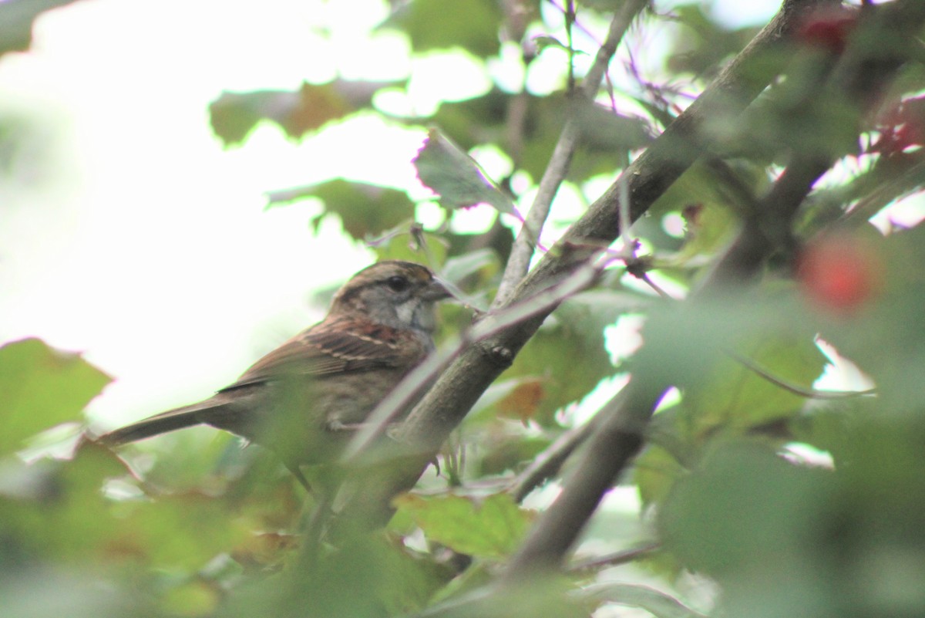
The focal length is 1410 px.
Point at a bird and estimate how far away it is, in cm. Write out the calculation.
Position in the image: (320, 371)
Opposite edges: (106, 446), (450, 293)
Span in the image = sqrt((450 - 106)^2 + (446 - 293)^2) = 376 px
Actual span: about 15.4 cm
Distance from the camera = focal length * actual span / span in the image = 1410 * 15.4 / 376 = 57.8 cm
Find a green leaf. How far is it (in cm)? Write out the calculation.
Position in the image: (288, 107)
Opposite edges: (211, 120), (392, 83)
Span in the image = sqrt((392 - 211)^2 + (120 - 83)^2) = 185 px
Actual span: about 7.1 cm
Distance from the camera = focal length * actual span / span in the image = 1410 * 7.1 / 185 = 54.1 cm
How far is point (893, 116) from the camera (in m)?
0.307
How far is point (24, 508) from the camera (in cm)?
25.9
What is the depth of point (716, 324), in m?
0.256
